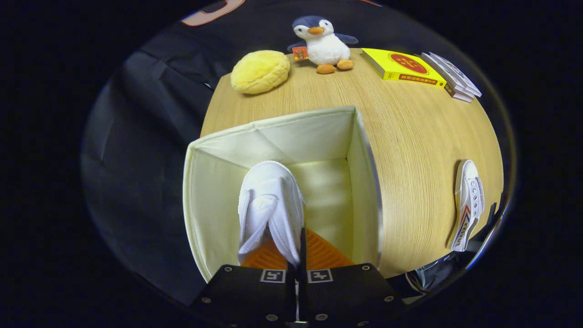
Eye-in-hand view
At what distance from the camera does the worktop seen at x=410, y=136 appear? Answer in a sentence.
The worktop seen at x=410, y=136 sits 243mm from the camera.
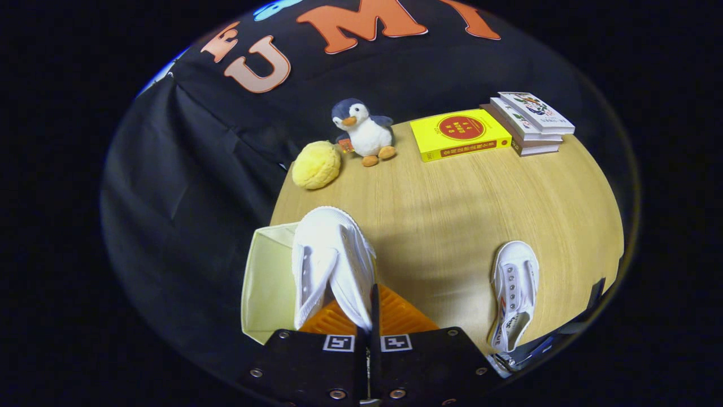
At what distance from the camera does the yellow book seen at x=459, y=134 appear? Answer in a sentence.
The yellow book seen at x=459, y=134 sits 405mm from the camera.
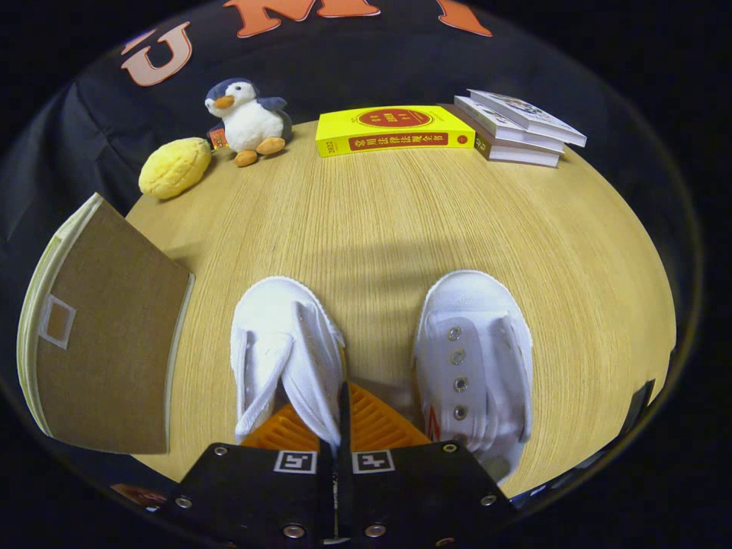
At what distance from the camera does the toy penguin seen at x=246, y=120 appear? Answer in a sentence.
The toy penguin seen at x=246, y=120 sits 326mm from the camera.
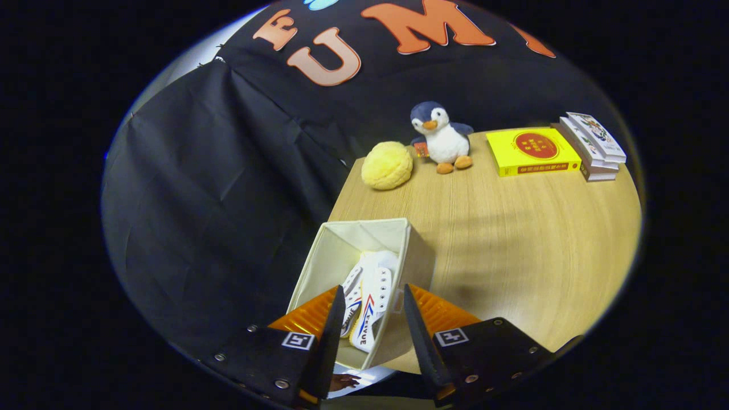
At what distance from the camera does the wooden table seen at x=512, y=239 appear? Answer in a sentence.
The wooden table seen at x=512, y=239 sits 292mm from the camera.
